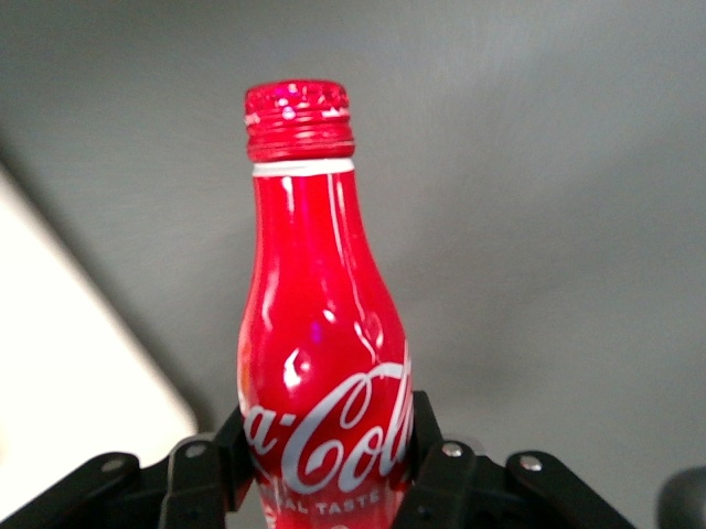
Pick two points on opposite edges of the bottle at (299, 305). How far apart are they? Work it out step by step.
True size ≈ 4.1 cm
Edge pixels: (246, 307), (391, 302)
Size in the image = √((391 - 246)² + (307 - 302)²) = 145 px
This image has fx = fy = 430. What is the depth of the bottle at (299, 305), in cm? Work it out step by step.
Distance from the camera = focal length · true size / size in the image = 430 · 4.1 / 145 = 12.2 cm
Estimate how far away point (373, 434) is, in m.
0.12
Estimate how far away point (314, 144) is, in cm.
10.8
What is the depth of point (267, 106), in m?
0.11
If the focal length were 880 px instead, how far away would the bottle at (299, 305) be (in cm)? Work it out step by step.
Distance from the camera = focal length · true size / size in the image = 880 · 4.1 / 145 = 24.9 cm
